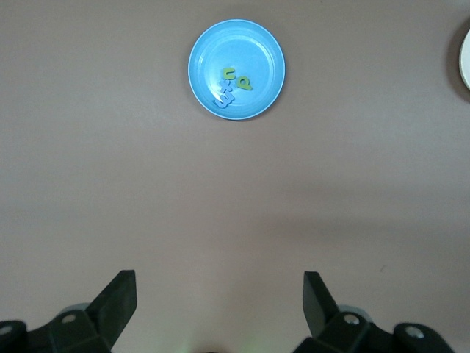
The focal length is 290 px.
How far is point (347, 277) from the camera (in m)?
0.663
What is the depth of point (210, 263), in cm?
66.2
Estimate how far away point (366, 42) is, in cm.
59.5
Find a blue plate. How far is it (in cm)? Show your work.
Location: (257, 50)
Edge pixels: (236, 19), (236, 120)
Size in pixels = 120 - 19 = 101 px
True size ~ 20.1 cm
Distance = focal length * true size / size in pixels = 290 * 20.1 / 101 = 57.7 cm
